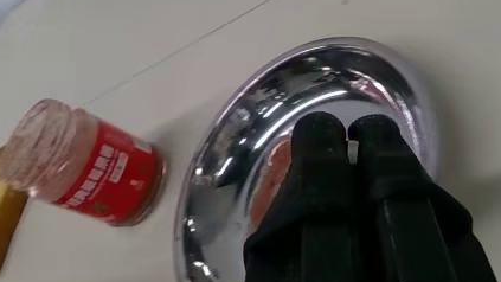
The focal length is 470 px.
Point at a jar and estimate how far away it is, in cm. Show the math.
Location: (68, 158)
Edges: (11, 136), (158, 190)
Apparent size = sqrt((158 - 11)**2 + (190 - 136)**2) = 157 px
Real size ~ 9.3 cm
Depth = focal length * real size / apparent size = 470 * 9.3 / 157 = 27.8 cm
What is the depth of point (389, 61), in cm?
19.7
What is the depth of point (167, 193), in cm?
30.0
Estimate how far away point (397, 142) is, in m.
0.089
